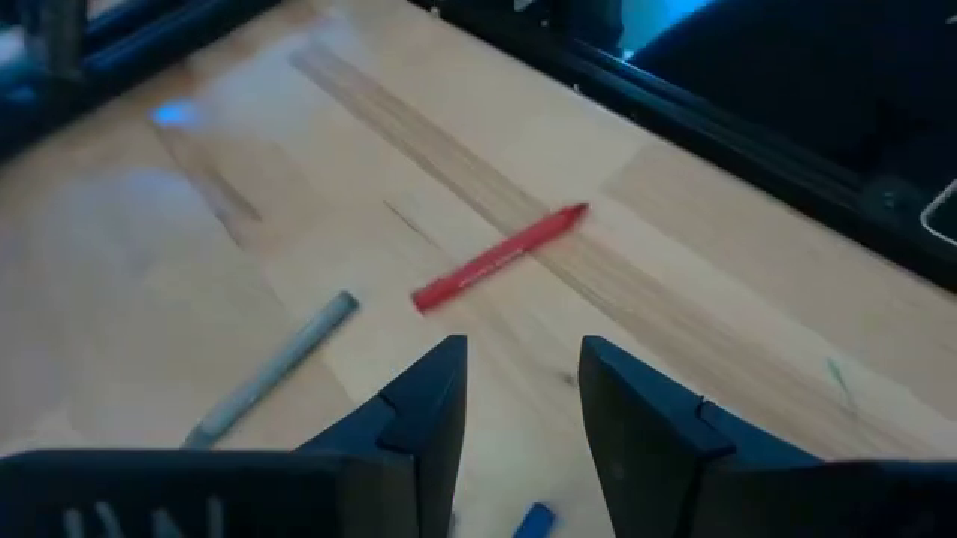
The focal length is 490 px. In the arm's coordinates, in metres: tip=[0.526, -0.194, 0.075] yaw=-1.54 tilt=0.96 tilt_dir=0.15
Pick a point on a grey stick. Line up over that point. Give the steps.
Grey stick: at (277, 366)
Going straight down, the gripper lands at: (549, 445)
Error right in the image ~ -0.106 m
Error up in the image ~ 0.033 m
Image right, in the arm's axes = (cos(yaw), sin(yaw)) = (cos(-1.54), sin(-1.54)) = (0.031, -1.000)
Image up, in the arm's axes = (-sin(yaw), cos(yaw)) = (1.000, 0.031)
Move = error right * image right + error up * image up = -0.106 * (0.031, -1.000) + 0.033 * (1.000, 0.031) = (0.030, 0.107) m
Goal = tip + move = (0.526, -0.194) + (0.030, 0.107) = (0.556, -0.087) m
Distance to move = sqrt(0.030**2 + 0.107**2) = 0.111 m
Lined up to begin with (within 0.02 m)? 0.111 >= 0.02, so no
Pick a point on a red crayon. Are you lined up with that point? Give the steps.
Red crayon: at (501, 257)
Going straight down, the gripper lands at: (549, 445)
Error right in the image ~ -0.015 m
Error up in the image ~ 0.078 m
Image right, in the arm's axes = (cos(yaw), sin(yaw)) = (cos(-1.54), sin(-1.54)) = (0.031, -1.000)
Image up, in the arm's axes = (-sin(yaw), cos(yaw)) = (1.000, 0.031)
Move = error right * image right + error up * image up = -0.015 * (0.031, -1.000) + 0.078 * (1.000, 0.031) = (0.078, 0.017) m
Goal = tip + move = (0.526, -0.194) + (0.078, 0.017) = (0.604, -0.177) m
Distance to move = sqrt(0.078**2 + 0.017**2) = 0.080 m
Lined up (within 0.02 m)? 0.080 >= 0.02, so no
